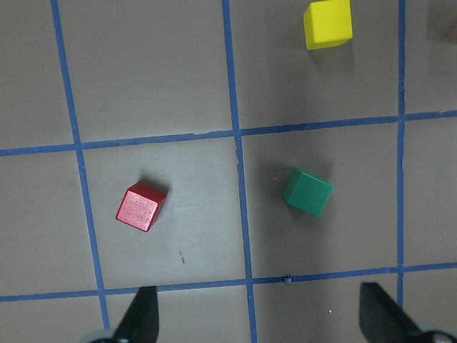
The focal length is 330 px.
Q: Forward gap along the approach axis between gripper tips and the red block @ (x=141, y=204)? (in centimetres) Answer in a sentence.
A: Along the tool axis, the red block @ (x=141, y=204) sits beyond the tool tip by 29.7 centimetres.
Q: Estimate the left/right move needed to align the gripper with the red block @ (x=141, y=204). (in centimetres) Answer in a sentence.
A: Centering the tool tip on the red block @ (x=141, y=204) calls for a sideways translation of 13.7 centimetres to the left.
